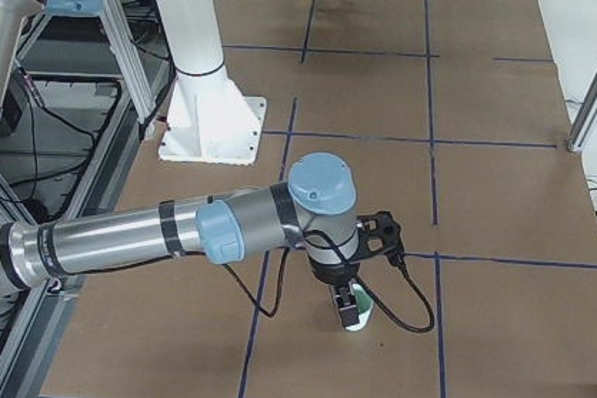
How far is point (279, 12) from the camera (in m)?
1.846
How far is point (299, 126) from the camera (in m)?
1.500
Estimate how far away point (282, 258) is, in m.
1.226
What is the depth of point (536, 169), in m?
1.403
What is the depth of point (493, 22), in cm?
181.4
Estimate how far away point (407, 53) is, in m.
1.701
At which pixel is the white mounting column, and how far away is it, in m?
(206, 117), 1.359 m
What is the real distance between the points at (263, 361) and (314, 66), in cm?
101.0
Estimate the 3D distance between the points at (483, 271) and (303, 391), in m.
0.496
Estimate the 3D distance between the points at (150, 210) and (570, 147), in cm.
115.4
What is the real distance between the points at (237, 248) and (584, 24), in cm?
193.4
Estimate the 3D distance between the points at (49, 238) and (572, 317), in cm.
100.9
